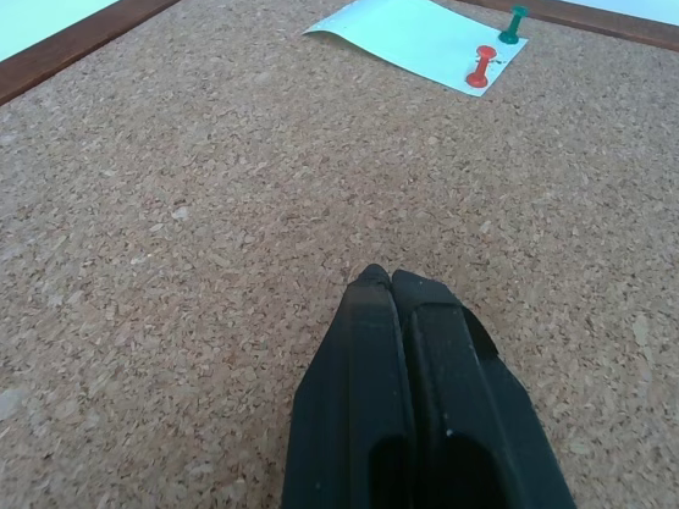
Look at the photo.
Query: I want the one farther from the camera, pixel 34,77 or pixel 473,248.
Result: Pixel 34,77.
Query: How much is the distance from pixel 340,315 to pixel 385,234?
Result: About 3.8 cm.
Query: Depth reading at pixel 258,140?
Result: About 14.0 cm.
